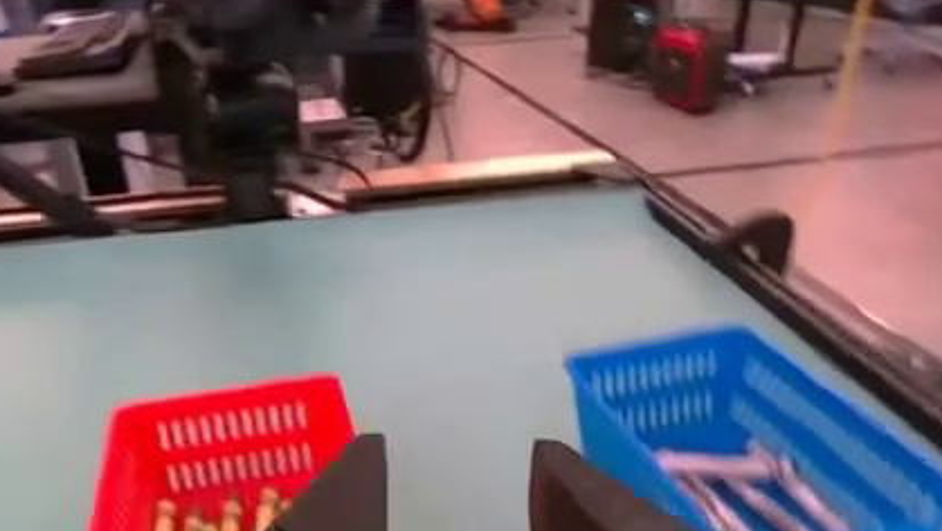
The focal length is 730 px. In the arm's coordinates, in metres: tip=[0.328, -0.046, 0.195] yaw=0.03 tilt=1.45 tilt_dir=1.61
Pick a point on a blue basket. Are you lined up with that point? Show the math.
Blue basket: pixel (761, 462)
Going straight down, the gripper lands: below the image
Gap right in the image ≈ 0.178 m
Gap up in the image ≈ 0.225 m
Image right, in the arm's axes = (cos(yaw), sin(yaw)) = (cos(0.03), sin(0.03)) = (1.000, 0.030)
Image up, in the arm's axes = (-sin(yaw), cos(yaw)) = (-0.030, 1.000)
Move = gap right * image right + gap up * image up = 0.178 * (1.000, 0.030) + 0.225 * (-0.030, 1.000) = (0.171, 0.230) m
Target = tip + move = (0.328, -0.046) + (0.171, 0.230) = (0.499, 0.184) m
Distance to move = sqrt(0.171^2 + 0.230^2) = 0.287 m
Lined up (within 0.02 m)? 0.287 >= 0.02, so no
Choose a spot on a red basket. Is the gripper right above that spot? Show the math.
Red basket: pixel (214, 487)
Going straight down, the gripper lands: below the image
Gap right in the image ≈ -0.110 m
Gap up in the image ≈ 0.213 m
Image right, in the arm's axes = (cos(yaw), sin(yaw)) = (cos(0.03), sin(0.03)) = (1.000, 0.030)
Image up, in the arm's axes = (-sin(yaw), cos(yaw)) = (-0.030, 1.000)
Move = gap right * image right + gap up * image up = -0.110 * (1.000, 0.030) + 0.213 * (-0.030, 1.000) = (-0.116, 0.210) m
Target = tip + move = (0.328, -0.046) + (-0.116, 0.210) = (0.212, 0.164) m
Distance to move = sqrt((-0.116)^2 + 0.210^2) = 0.240 m
Lined up (within 0.02 m)? 0.240 >= 0.02, so no
